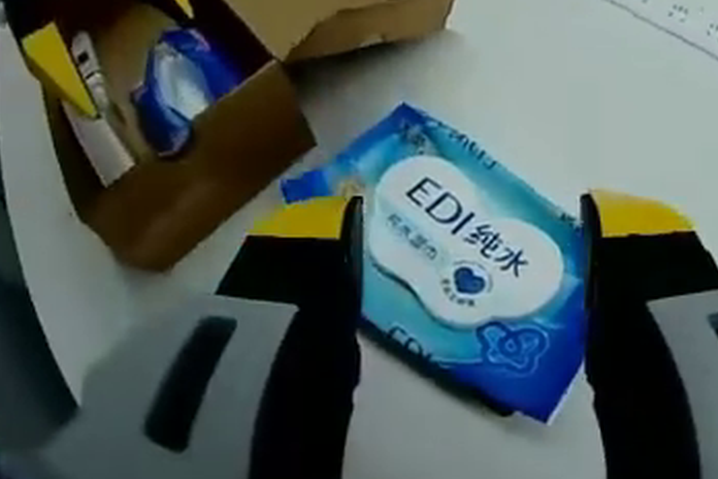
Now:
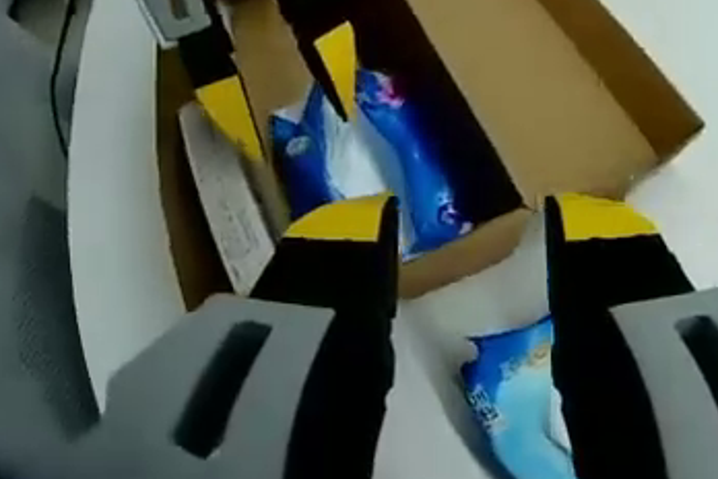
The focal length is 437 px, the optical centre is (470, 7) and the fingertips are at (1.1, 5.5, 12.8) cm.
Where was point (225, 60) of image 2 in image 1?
[45, 14]
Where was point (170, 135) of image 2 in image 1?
[59, 125]
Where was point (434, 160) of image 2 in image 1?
[230, 68]
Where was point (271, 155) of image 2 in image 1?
[134, 118]
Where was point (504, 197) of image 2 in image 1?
[264, 61]
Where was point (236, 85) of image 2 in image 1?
[53, 32]
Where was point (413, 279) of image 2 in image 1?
[219, 141]
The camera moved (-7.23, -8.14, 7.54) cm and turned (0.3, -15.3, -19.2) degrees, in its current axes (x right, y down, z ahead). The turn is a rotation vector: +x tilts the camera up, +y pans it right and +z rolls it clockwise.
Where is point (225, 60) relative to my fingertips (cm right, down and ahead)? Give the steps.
Same point in image 1: (45, 14)
Lens distortion: too large to triangulate
Estimated depth ≈ 15.9 cm
Right of the camera ≈ -10.1 cm
Down from the camera ≈ 2.2 cm
From the fingertips = (right, down, depth) - fingertips = (-10.1, 2.2, 15.9) - (1.1, 5.5, 12.8) = (-11.2, -3.3, 3.1) cm
Between the fingers? no
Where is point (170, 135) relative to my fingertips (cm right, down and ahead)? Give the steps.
Same point in image 1: (59, 125)
Lens distortion: too large to triangulate
Estimated depth ≈ 18.1 cm
Right of the camera ≈ -15.6 cm
Down from the camera ≈ 6.6 cm
From the fingertips = (right, down, depth) - fingertips = (-15.6, 6.6, 18.1) - (1.1, 5.5, 12.8) = (-16.7, 1.1, 5.3) cm
Between the fingers? no
